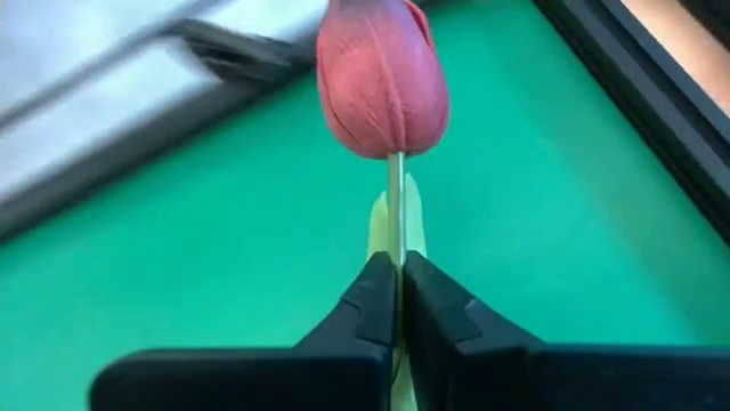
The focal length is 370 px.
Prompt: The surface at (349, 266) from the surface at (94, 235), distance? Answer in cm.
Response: Close to 16.1 centimetres.

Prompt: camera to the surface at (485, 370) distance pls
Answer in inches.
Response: Approximately 2.1 inches.

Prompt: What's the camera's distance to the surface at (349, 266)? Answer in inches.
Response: 7.1 inches or so.

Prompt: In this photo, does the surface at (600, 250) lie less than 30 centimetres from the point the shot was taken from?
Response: yes

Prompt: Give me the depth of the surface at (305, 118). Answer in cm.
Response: Around 20.7 centimetres.

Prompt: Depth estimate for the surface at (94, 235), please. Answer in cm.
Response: 22.2 centimetres from the camera.

